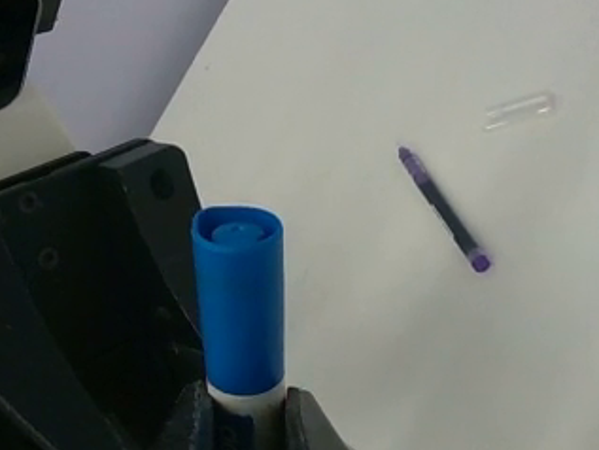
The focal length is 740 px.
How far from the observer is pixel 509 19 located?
50.2 cm

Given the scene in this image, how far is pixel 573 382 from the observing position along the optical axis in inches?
14.47

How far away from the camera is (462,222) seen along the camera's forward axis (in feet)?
1.48

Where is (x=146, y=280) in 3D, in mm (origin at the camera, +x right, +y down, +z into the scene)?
(-40, 15, 189)

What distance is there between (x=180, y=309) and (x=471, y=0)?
41.5cm

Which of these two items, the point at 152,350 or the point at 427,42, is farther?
the point at 427,42

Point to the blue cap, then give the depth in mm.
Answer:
(237,294), 119 mm

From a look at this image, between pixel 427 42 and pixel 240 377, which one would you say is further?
pixel 427 42

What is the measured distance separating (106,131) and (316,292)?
338mm

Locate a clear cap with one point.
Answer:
(518,108)

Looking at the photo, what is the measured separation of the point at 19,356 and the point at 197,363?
0.05 metres

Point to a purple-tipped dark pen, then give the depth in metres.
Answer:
(444, 210), 0.459 metres

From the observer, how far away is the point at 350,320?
1.549 ft

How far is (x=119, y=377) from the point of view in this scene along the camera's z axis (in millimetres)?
193

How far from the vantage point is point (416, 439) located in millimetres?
405

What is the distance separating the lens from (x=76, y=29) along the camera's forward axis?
689mm

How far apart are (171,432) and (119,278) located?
87mm

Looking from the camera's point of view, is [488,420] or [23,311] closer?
[23,311]

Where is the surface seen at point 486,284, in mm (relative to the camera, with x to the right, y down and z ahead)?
(105, 34, 423)

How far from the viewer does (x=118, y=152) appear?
196mm
